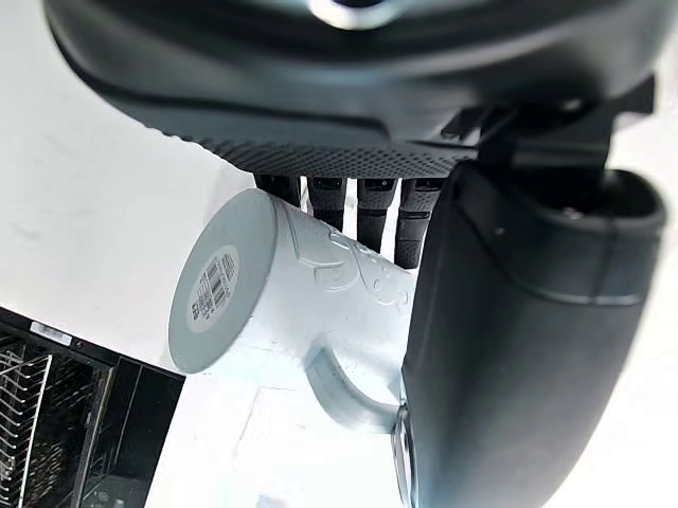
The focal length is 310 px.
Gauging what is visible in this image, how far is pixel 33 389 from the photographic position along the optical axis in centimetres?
48.2

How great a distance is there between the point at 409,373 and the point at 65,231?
564 mm

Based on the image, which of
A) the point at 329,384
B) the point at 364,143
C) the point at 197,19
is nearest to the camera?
the point at 197,19

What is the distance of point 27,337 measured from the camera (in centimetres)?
45.9

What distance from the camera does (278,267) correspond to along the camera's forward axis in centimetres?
8.9

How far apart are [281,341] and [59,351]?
578mm

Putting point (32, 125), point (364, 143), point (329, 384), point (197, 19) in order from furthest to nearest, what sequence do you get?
point (32, 125) → point (329, 384) → point (364, 143) → point (197, 19)

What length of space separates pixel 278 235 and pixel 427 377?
0.056 meters

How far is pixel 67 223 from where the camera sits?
439 millimetres

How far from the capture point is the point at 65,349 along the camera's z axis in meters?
0.471

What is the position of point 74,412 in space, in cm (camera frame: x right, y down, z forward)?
(-44.4, 22.8, 49.4)

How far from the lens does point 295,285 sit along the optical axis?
0.093 meters

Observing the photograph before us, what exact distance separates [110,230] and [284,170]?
0.471 meters

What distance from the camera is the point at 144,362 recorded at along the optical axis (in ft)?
1.530

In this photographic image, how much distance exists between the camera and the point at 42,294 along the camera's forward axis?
45.5 centimetres

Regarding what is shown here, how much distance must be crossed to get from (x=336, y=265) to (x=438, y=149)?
52 mm

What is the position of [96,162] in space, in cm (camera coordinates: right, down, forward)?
(-35.0, -14.5, 42.7)

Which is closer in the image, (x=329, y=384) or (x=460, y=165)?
(x=460, y=165)

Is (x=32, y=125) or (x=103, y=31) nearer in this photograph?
(x=103, y=31)

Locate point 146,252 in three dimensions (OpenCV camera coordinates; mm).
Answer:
(-291, -23, 443)

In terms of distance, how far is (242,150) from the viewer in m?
0.080

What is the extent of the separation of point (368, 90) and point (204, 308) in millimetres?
87
